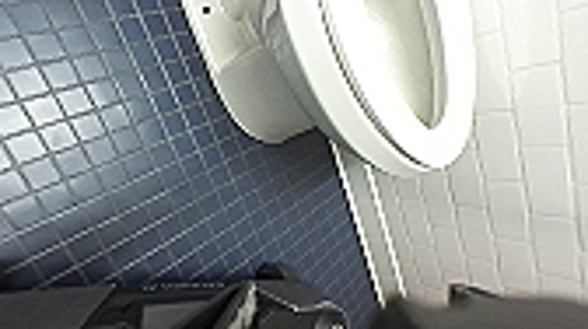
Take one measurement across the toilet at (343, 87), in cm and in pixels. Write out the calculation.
True size ≈ 55.3 cm
Edges: (215, 87), (474, 87)
Size in pixels = 474 - 215 = 259 px
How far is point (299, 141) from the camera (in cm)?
94.0
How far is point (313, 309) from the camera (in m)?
0.598
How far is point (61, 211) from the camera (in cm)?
58.4
